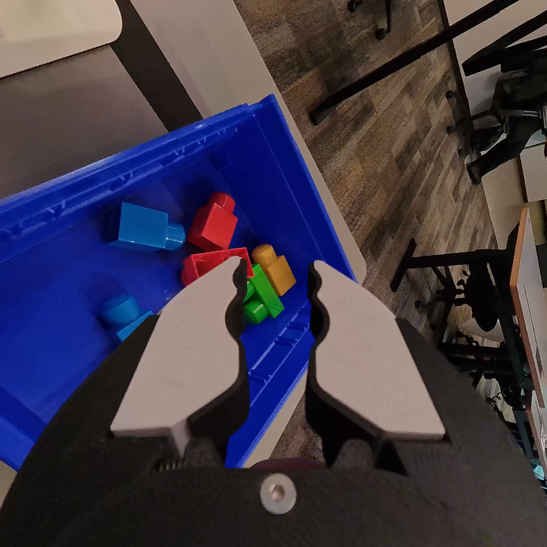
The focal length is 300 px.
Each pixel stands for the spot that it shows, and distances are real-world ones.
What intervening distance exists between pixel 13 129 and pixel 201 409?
270 millimetres

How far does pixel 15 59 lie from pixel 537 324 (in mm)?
2699

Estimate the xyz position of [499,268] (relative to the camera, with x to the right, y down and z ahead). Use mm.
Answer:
(1473, -28, 1957)

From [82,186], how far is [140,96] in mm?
163

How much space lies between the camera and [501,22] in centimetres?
308.6

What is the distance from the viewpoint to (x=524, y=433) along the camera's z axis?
244.8 cm

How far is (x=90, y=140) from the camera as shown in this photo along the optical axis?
0.260 metres

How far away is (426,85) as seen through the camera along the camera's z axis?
2949 millimetres

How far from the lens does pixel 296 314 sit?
0.340 m

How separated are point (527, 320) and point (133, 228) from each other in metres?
2.254

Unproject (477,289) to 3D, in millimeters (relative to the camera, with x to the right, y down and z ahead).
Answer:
(1564, 127, 2303)

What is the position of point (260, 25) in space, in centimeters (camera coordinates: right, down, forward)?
(-6.1, -117.5, 147.6)

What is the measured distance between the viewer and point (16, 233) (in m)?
0.175

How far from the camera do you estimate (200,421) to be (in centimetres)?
6.5

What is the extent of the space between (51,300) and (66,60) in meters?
0.193

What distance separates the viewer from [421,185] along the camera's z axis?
2709 mm

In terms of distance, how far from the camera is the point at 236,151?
0.314 metres

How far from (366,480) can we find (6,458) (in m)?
0.219
